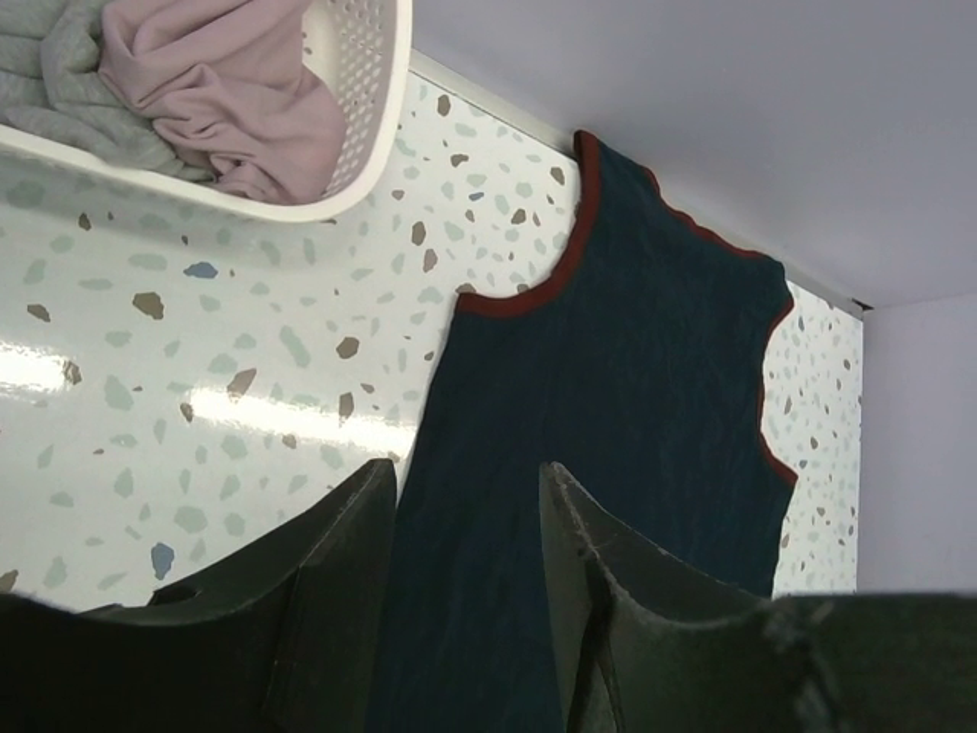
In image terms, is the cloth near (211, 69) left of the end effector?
Yep.
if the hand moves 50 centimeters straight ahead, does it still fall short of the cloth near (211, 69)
Nope.
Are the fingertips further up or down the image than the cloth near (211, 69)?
Down.
